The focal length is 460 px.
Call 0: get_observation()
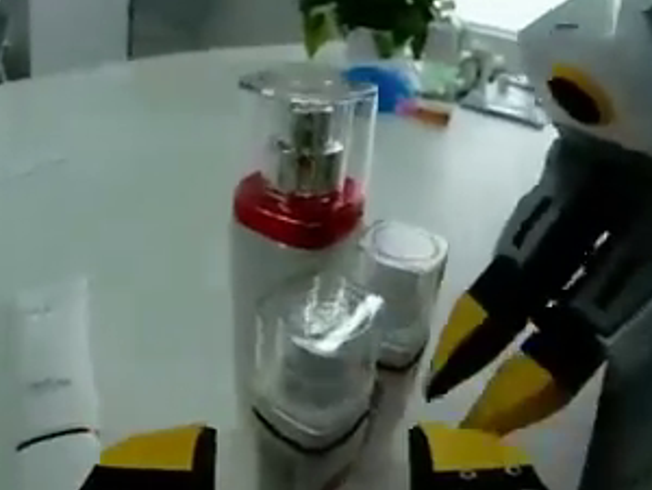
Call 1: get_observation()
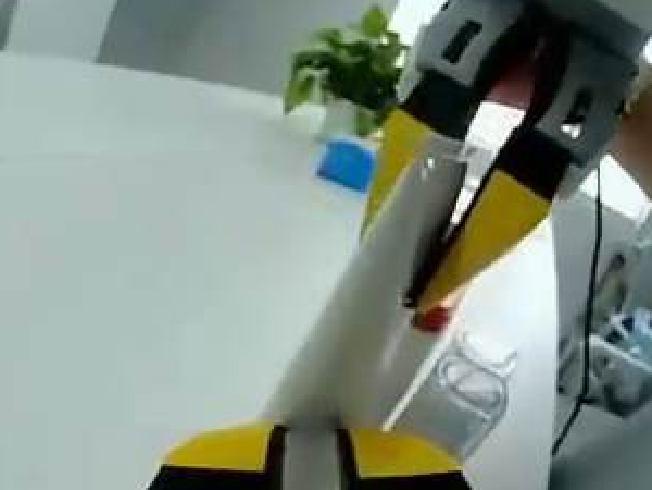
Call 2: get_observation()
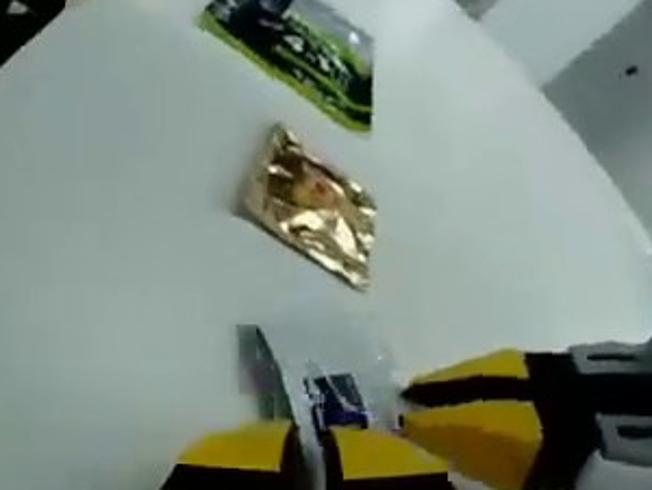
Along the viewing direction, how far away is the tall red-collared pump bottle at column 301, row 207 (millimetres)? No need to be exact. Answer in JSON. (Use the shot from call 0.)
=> {"answer_mm": 139}
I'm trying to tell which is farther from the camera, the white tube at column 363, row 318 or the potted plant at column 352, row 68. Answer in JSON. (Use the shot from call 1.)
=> {"answer": "potted plant"}
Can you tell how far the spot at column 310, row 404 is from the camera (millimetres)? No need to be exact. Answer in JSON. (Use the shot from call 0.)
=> {"answer_mm": 112}
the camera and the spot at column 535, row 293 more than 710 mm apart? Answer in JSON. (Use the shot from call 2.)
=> {"answer": false}
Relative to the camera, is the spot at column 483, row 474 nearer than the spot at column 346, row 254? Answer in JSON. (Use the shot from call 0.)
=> {"answer": true}
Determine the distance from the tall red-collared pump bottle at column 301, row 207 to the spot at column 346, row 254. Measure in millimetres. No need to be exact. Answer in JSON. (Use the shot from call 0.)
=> {"answer_mm": 22}
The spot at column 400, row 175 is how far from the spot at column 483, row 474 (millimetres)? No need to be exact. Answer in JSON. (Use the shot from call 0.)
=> {"answer_mm": 466}
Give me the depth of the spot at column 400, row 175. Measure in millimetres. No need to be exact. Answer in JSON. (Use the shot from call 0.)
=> {"answer_mm": 529}
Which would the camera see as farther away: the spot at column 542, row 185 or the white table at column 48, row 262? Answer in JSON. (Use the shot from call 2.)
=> {"answer": "spot at column 542, row 185"}
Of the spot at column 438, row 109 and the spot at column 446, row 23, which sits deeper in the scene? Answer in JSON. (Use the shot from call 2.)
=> {"answer": "spot at column 446, row 23"}
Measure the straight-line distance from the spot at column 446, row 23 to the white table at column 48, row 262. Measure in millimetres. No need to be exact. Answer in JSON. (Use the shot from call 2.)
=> {"answer_mm": 778}
